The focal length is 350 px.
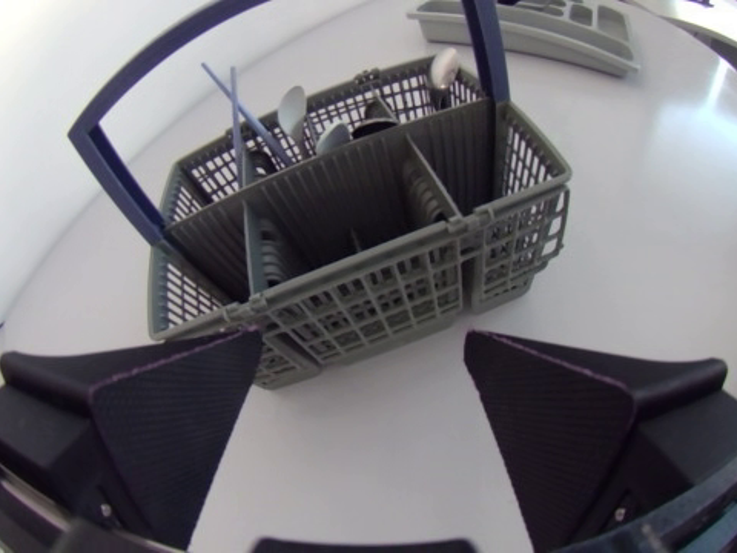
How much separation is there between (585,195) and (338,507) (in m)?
0.313

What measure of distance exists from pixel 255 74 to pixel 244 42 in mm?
98

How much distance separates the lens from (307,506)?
19.6 centimetres

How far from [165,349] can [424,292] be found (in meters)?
0.133

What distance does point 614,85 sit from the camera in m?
0.324

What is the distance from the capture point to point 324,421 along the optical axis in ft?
0.738

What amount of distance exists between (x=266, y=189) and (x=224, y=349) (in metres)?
0.122

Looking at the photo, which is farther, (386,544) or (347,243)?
(347,243)

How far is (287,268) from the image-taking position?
199 millimetres

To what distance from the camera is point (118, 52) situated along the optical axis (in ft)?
1.292

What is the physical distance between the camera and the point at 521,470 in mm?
75

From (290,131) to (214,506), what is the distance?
0.931ft

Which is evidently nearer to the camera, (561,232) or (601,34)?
(561,232)

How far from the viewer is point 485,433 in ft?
0.643

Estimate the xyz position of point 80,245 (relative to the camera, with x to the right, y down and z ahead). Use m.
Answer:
(-0.480, -0.042, 0.434)

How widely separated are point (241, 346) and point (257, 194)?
0.114 metres

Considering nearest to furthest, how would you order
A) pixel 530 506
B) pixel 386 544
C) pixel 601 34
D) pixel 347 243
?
1. pixel 530 506
2. pixel 386 544
3. pixel 347 243
4. pixel 601 34

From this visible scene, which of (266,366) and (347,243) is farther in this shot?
(347,243)

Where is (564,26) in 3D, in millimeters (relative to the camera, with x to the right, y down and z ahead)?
(299, -367, 361)

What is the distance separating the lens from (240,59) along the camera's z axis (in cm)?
57.2

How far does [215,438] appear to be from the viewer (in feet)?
0.260

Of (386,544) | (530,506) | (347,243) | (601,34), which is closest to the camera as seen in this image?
(530,506)

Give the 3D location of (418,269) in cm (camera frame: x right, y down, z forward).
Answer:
(2.3, -0.3, 16.1)
